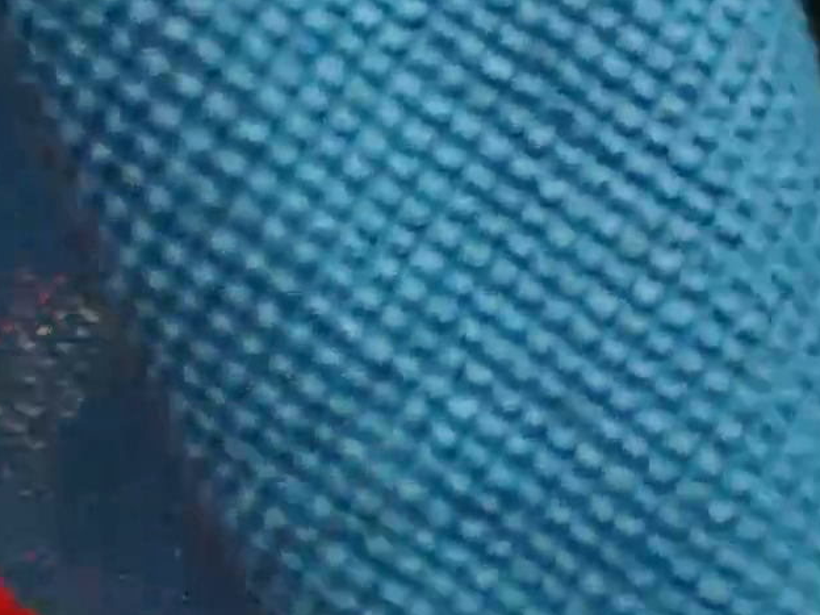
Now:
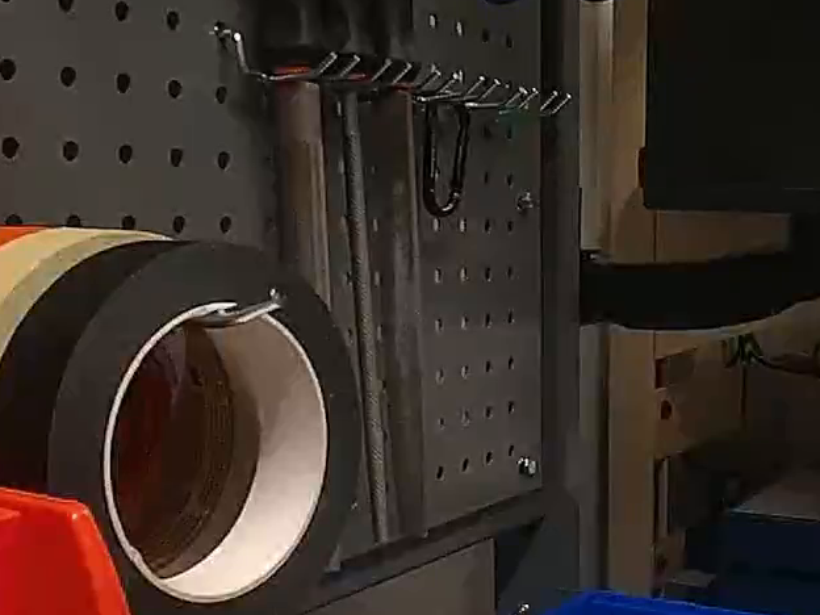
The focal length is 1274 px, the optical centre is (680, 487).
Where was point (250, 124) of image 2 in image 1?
hidden
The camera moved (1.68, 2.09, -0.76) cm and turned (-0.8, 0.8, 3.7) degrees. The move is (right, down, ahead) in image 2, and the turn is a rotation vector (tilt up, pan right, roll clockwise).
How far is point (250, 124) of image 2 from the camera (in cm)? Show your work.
Match in image 1: hidden, so can't triangulate
Depth: about 50.6 cm
